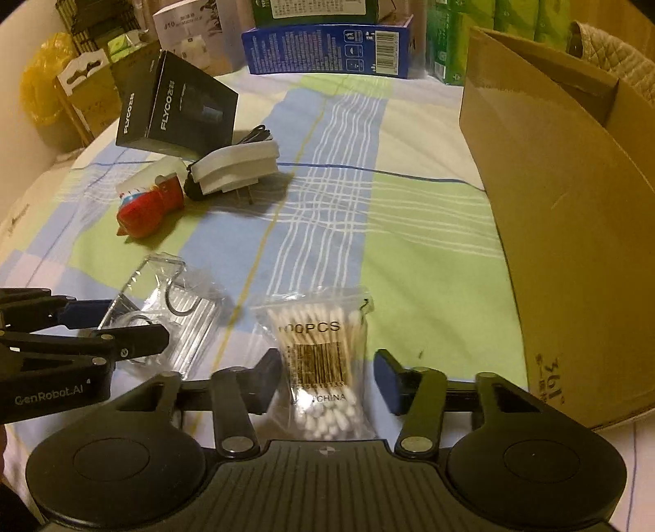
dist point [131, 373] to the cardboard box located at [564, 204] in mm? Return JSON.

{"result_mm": 273}

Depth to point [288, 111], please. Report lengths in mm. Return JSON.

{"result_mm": 342}

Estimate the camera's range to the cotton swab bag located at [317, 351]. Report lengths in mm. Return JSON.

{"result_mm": 137}

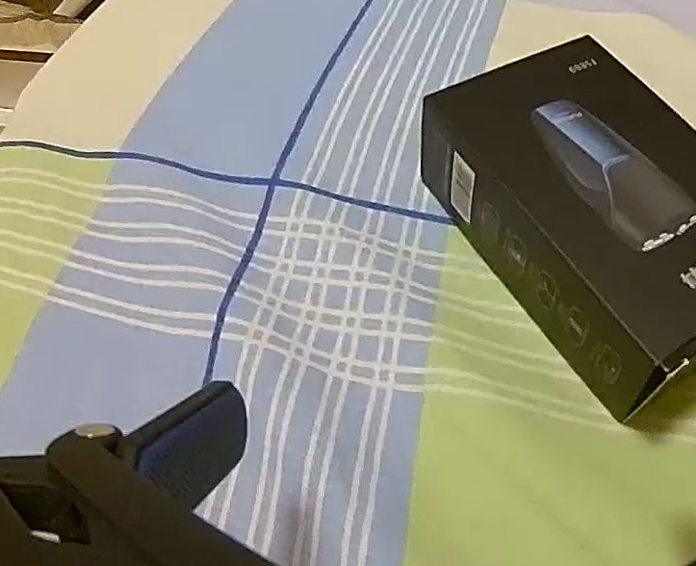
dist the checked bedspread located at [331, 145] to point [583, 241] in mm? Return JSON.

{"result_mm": 129}

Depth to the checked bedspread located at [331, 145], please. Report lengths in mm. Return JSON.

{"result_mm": 300}

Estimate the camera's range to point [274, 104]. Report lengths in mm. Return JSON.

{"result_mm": 318}

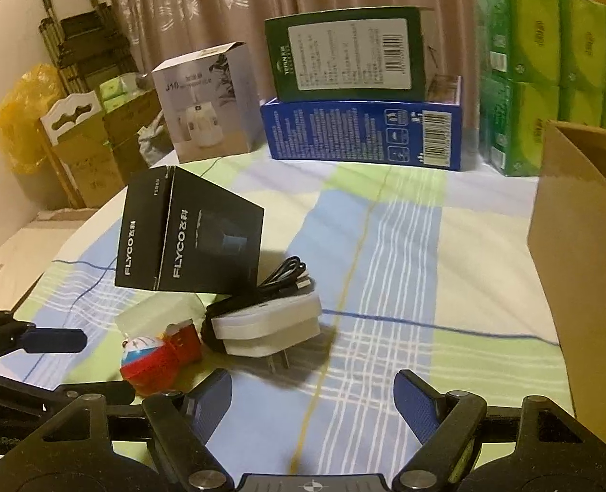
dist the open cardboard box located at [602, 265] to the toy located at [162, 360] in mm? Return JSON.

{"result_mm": 288}

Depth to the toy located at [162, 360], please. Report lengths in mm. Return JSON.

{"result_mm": 227}

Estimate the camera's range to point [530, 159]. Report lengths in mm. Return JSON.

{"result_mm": 398}

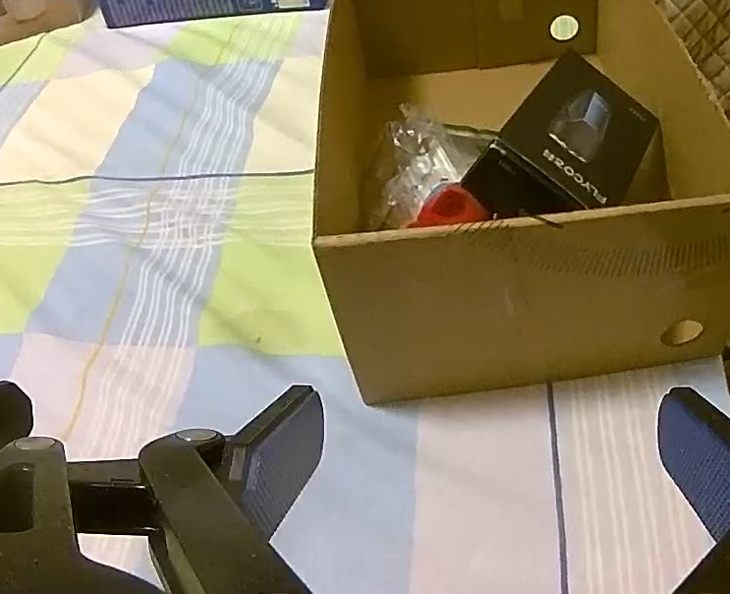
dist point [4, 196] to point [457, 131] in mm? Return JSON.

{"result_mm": 423}

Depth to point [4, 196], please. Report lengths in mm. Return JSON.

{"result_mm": 627}

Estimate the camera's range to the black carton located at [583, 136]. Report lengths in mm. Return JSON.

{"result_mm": 404}

